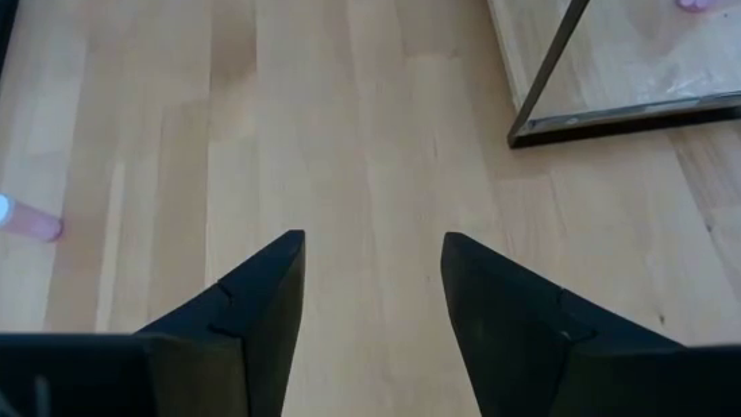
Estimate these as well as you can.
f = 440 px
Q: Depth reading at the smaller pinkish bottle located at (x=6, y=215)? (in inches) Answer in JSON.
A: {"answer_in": 13.2}
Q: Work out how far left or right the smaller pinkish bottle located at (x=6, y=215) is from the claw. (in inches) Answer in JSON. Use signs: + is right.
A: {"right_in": -10.5}
